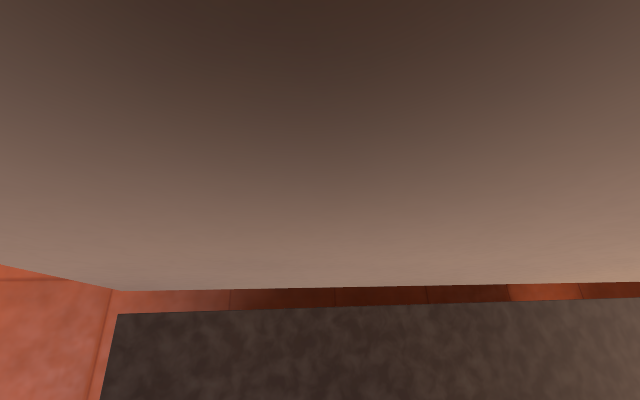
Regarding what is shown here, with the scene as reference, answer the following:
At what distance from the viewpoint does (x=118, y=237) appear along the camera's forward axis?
0.273 m

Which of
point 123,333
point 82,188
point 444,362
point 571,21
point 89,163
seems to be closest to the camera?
point 571,21

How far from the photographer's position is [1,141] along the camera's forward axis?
128mm

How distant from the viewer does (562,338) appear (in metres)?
0.861

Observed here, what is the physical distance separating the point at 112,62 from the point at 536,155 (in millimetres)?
196

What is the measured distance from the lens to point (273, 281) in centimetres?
62.4

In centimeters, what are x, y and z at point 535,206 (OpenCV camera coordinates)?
(17.5, 0.5, 23.5)

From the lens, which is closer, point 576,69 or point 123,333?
point 576,69

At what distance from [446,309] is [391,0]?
902mm

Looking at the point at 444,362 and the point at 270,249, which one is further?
the point at 444,362

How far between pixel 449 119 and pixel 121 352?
0.814m

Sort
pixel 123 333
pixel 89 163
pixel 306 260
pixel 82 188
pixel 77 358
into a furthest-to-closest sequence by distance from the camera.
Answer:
pixel 77 358
pixel 123 333
pixel 306 260
pixel 82 188
pixel 89 163

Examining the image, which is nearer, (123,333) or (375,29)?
(375,29)

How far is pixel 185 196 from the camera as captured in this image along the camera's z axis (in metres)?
0.191

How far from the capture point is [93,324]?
1084 mm

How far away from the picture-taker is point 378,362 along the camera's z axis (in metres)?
0.740

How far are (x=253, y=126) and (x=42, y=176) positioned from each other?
13.0cm

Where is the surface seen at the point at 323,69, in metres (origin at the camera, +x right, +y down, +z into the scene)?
(0.001, -0.044, 0.098)

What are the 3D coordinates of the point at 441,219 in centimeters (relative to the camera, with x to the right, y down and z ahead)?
(10.8, 1.7, 25.8)

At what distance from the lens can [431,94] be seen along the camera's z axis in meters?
0.111

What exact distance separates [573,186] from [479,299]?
1.447 metres

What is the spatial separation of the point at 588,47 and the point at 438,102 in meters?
0.046

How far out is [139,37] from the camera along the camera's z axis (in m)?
0.084
